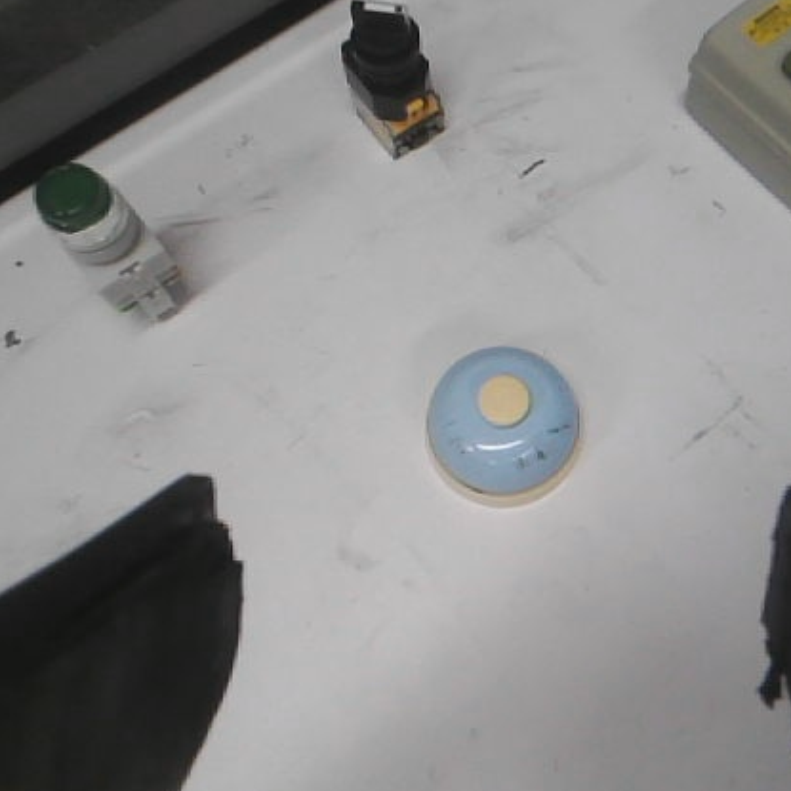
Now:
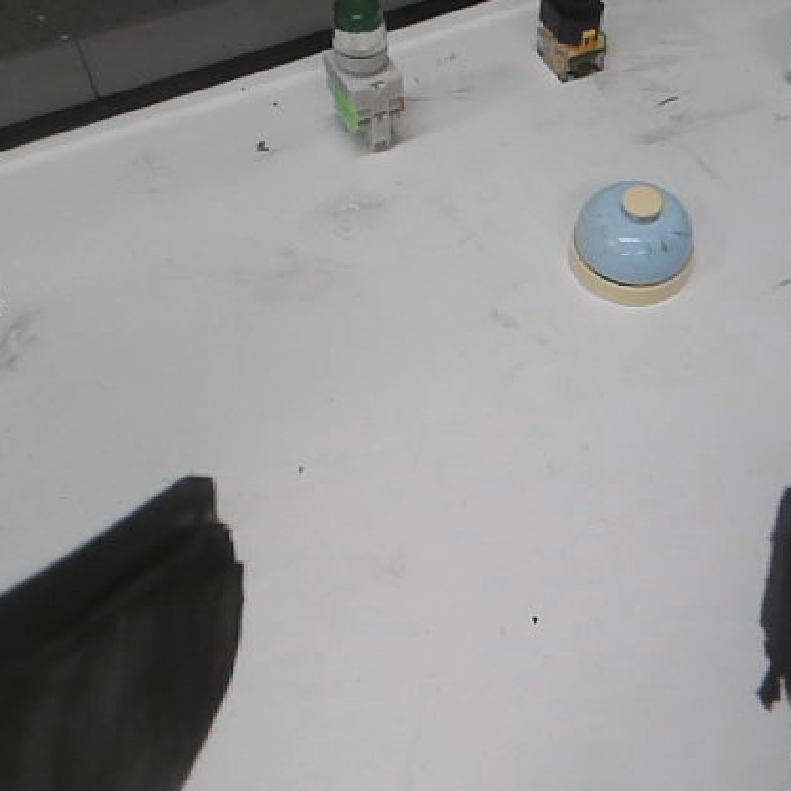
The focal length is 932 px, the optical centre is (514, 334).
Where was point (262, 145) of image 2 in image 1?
[11, 337]
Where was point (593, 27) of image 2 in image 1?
[418, 96]
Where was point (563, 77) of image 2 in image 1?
[394, 151]
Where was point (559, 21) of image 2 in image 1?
[371, 99]
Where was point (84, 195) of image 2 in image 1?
out of view
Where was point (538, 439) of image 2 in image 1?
[414, 737]
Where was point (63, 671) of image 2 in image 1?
on the gripper
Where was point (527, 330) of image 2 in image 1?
[385, 571]
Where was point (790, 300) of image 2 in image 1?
[706, 462]
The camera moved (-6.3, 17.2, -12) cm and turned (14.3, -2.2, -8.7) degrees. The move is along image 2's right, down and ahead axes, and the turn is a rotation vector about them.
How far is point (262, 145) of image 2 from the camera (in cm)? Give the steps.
In image 1: (11, 337)
Lens distortion: small
Corrected for the turn = (11, 337) rotated by (-14.3, 2.2, 8.7) degrees = (34, 496)
Disparity in y = 496 - 145 = 351 px
Pixels from centre = 496 - 334 = 162 px
Depth = (focal length * move down - pixels from centre * move ahead) / disparity = (932 * 17.2 - 162 * (-12)) / 351 = (16030.4 - (-1944)) / 351 = 17974.4 / 351 = 51.2 cm
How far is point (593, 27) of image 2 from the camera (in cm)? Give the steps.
In image 1: (418, 96)
Lens distortion: small
Corrected for the turn = (418, 96) rotated by (-14.3, 2.2, 8.7) degrees = (475, 324)
Disparity in y = 324 - 27 = 297 px
Pixels from centre = 324 - 334 = -10 px
Depth = (focal length * move down - pixels from centre * move ahead) / disparity = (932 * 17.2 - (-10) * (-12)) / 297 = (16030.4 - 120) / 297 = 15910.4 / 297 = 53.6 cm
